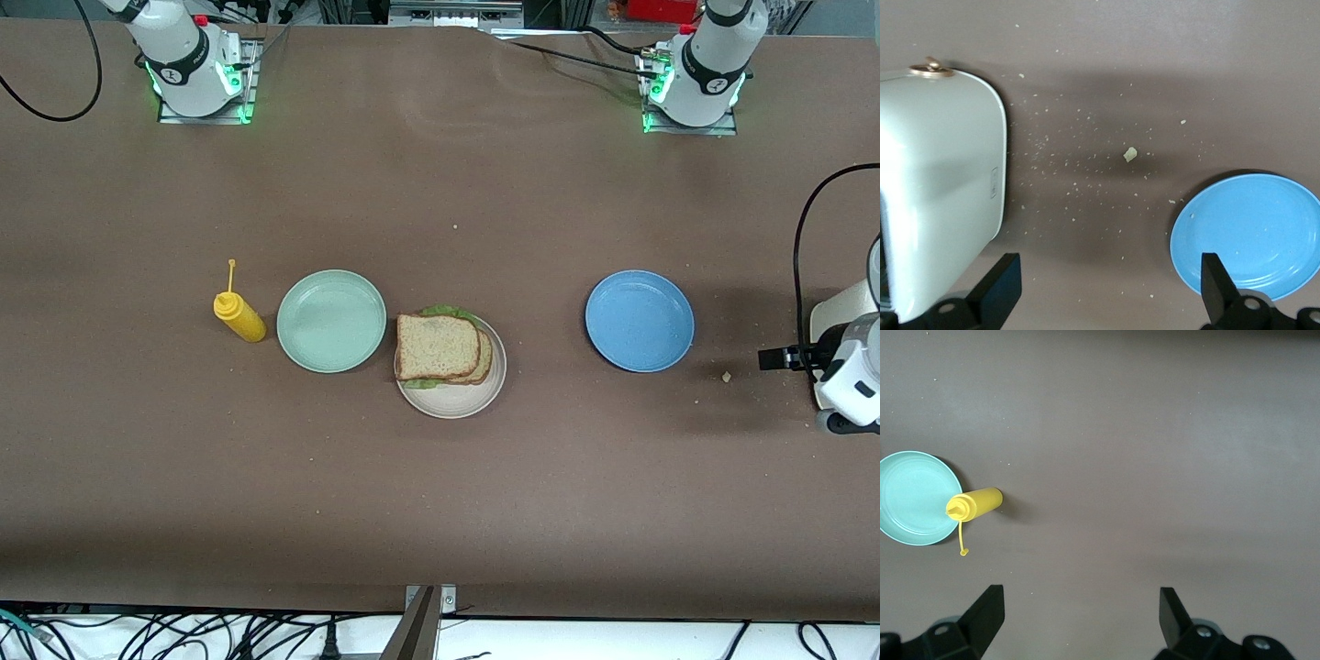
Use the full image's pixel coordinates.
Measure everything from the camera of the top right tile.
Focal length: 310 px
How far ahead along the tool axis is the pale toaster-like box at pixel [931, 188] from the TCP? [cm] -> 8.3
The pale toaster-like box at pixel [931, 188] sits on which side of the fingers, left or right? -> left
